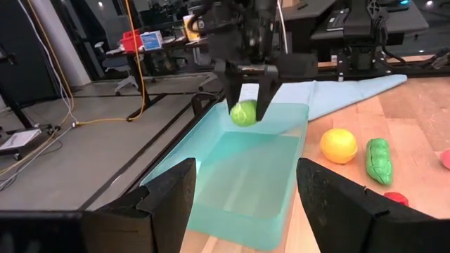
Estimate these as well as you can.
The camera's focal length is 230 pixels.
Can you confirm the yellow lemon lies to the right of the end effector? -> yes
